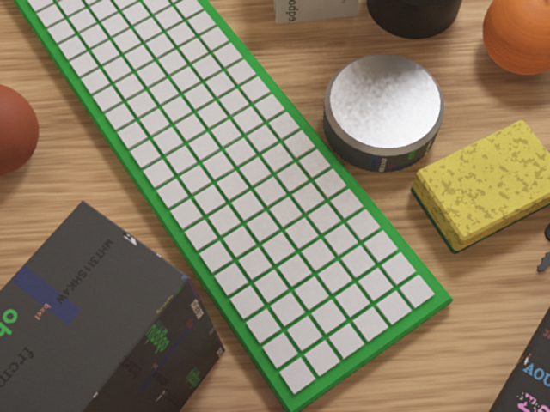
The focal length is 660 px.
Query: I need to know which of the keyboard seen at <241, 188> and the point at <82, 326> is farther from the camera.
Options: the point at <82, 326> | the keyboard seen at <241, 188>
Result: the keyboard seen at <241, 188>
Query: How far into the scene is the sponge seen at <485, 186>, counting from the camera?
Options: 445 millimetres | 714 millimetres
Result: 445 millimetres
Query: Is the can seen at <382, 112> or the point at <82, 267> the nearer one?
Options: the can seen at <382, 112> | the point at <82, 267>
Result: the point at <82, 267>
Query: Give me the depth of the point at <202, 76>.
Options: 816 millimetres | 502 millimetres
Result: 502 millimetres
